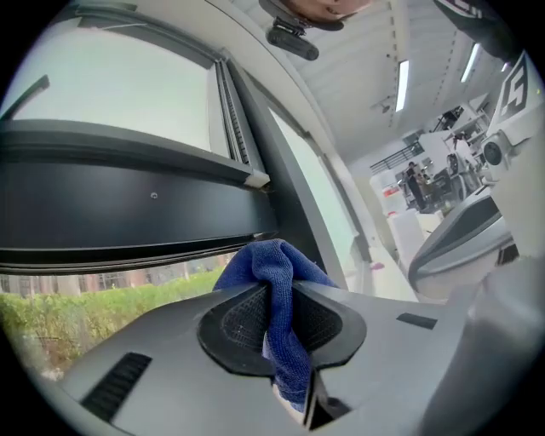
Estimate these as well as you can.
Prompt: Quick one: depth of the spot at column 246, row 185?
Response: 0.181 meters.

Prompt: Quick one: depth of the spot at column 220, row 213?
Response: 0.136 meters.

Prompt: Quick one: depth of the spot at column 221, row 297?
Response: 0.067 meters.

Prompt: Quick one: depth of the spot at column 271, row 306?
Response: 0.087 meters.

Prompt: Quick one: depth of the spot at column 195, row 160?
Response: 0.119 meters.

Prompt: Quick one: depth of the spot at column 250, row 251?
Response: 0.102 meters.

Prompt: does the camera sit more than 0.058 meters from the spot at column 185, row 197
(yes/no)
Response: Yes.

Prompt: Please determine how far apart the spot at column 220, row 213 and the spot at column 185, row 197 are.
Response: 0.040 meters.

